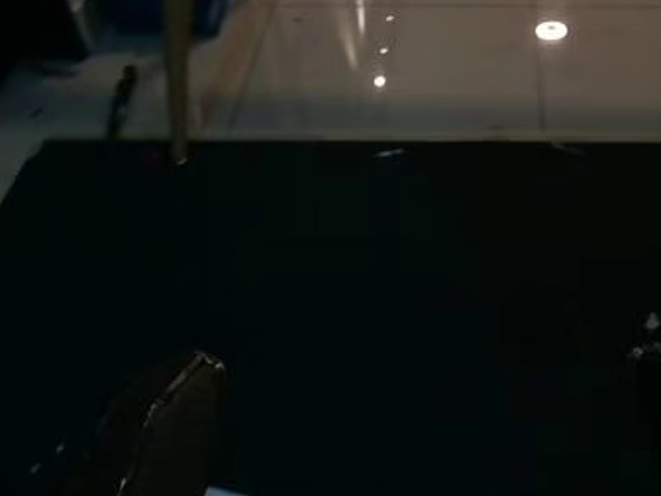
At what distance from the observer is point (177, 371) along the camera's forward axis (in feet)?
0.32

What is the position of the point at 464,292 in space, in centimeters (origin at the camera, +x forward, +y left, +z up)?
(99.5, -19.4, -6.3)

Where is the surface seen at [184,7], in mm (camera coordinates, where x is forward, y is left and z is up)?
(1087, 215, 359)

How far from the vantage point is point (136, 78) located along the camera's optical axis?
1.45 m

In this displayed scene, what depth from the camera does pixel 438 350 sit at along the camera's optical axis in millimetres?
938

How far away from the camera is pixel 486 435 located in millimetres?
853

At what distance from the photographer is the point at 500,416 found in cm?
86.6

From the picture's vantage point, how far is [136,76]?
4.773ft

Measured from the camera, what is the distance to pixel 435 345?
94.5 centimetres

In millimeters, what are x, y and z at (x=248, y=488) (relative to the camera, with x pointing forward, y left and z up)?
(855, 99, -293)

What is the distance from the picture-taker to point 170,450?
0.09 metres

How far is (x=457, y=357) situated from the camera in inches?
36.53
